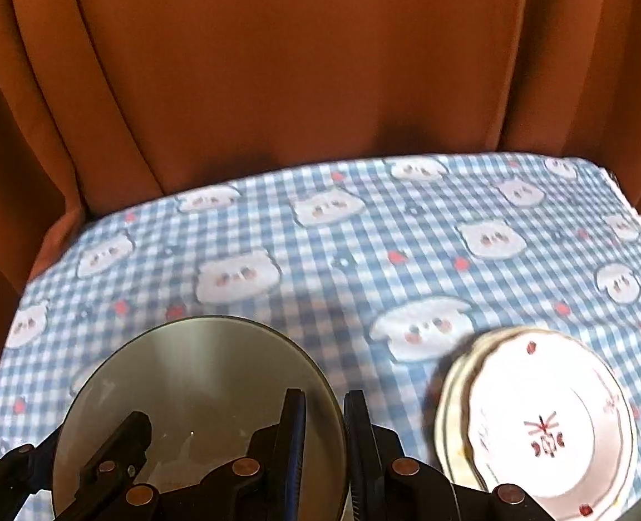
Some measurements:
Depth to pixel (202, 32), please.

approximately 346 mm

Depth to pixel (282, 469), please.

approximately 72 mm

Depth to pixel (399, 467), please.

approximately 70 mm

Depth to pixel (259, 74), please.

approximately 415 mm

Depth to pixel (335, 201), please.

approximately 481 mm

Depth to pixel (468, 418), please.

approximately 212 mm

